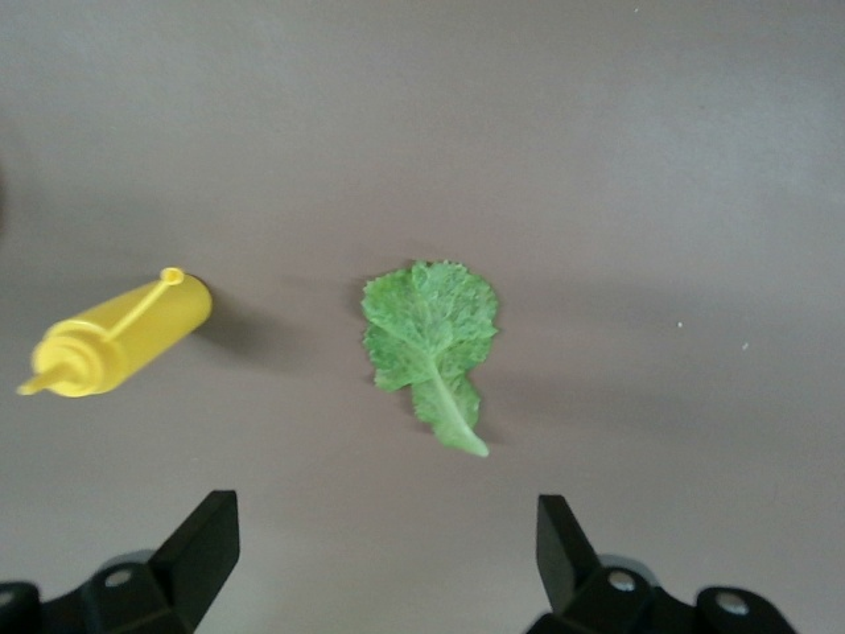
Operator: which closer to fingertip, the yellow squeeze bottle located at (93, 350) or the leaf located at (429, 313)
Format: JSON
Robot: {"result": "yellow squeeze bottle"}
